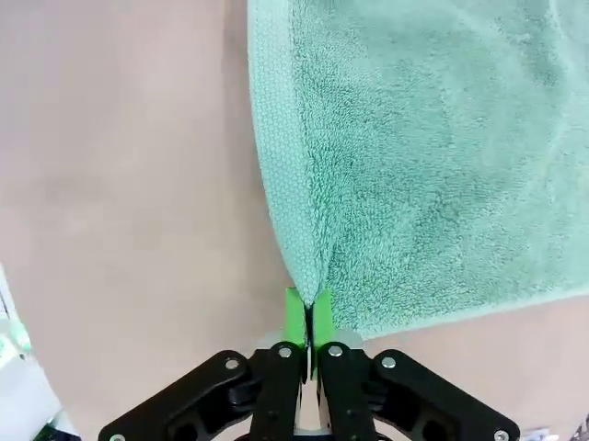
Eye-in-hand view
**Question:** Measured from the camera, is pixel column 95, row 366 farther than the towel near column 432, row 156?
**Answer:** yes

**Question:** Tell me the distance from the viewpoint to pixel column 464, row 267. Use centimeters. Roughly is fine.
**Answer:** 17

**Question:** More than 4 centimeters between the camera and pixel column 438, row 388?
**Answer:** yes

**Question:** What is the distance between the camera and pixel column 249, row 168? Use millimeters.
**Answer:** 157

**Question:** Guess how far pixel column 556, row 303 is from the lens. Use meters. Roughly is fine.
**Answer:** 0.19

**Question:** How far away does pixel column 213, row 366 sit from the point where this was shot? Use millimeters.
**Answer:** 93

